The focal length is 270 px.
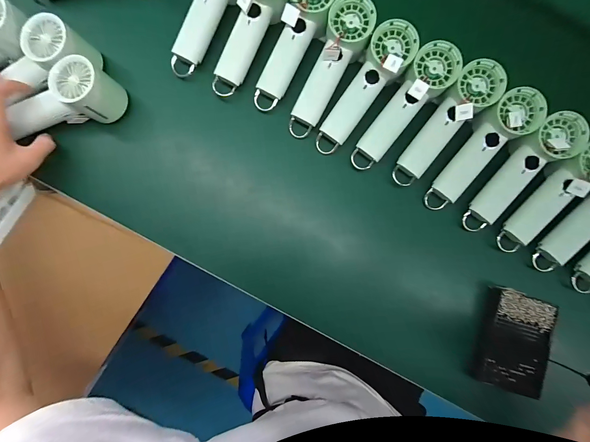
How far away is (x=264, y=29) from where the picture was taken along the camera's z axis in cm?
39.4

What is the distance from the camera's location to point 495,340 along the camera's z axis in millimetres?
388

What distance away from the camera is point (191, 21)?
383 millimetres

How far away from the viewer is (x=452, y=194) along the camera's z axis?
394 millimetres

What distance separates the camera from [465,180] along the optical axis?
395 millimetres

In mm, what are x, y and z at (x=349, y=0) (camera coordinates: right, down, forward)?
(74, -302, 365)

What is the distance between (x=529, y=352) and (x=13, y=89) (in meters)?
0.78

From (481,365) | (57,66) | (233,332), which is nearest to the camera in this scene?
(57,66)

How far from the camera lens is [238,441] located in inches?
10.90

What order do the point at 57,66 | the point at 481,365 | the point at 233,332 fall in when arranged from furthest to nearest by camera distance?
the point at 233,332, the point at 481,365, the point at 57,66

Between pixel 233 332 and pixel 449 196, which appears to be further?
pixel 233 332

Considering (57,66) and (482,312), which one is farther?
(482,312)

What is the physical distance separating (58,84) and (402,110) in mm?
462

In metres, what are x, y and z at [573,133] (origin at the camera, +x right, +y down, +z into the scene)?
(0.378, -0.119, 0.363)

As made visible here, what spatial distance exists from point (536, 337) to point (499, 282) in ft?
0.28

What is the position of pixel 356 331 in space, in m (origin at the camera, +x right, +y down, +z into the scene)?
(0.112, 0.201, 0.487)

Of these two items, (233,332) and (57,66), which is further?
(233,332)

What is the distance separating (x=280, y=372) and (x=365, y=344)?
0.17 meters

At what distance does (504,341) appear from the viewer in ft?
1.25

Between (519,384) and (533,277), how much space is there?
5.97 inches

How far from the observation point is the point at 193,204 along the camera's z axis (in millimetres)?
505

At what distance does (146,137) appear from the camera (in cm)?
43.1
